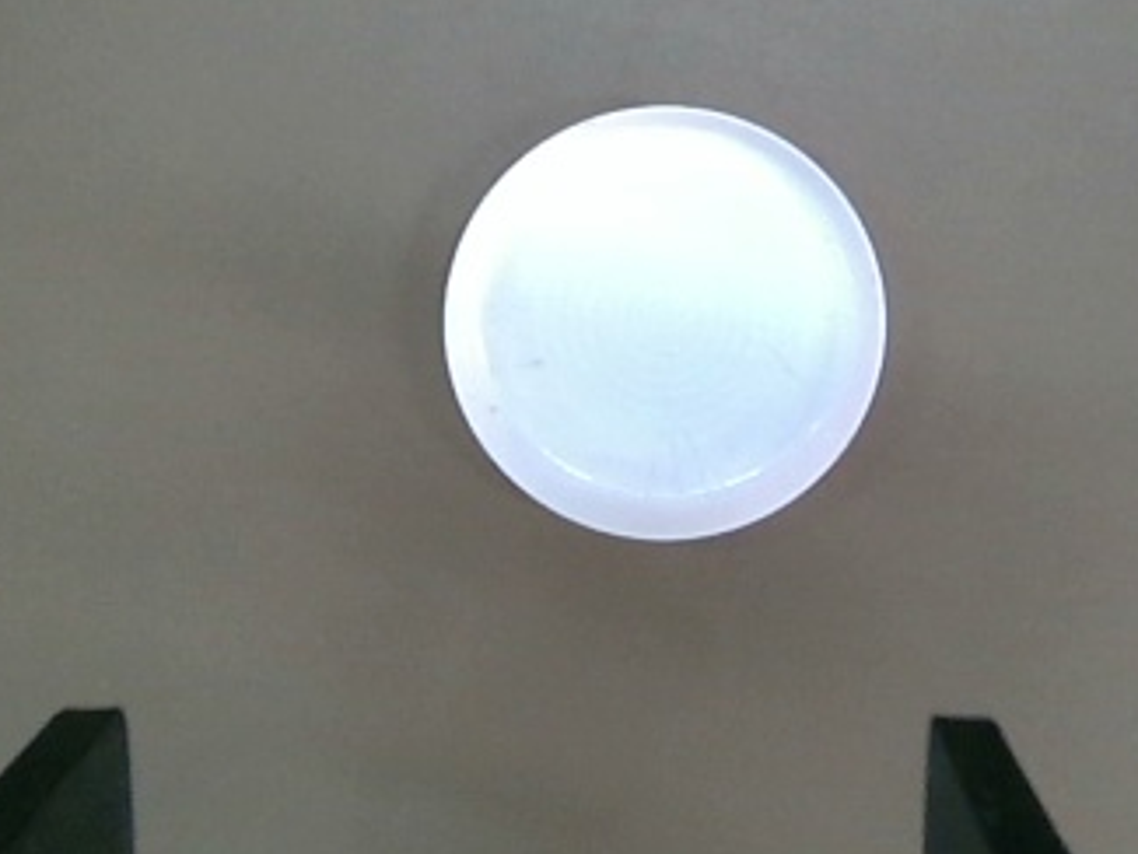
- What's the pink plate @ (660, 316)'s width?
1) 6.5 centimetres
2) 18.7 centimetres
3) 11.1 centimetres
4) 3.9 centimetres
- 2)
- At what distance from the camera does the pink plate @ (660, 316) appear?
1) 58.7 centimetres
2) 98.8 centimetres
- 1)
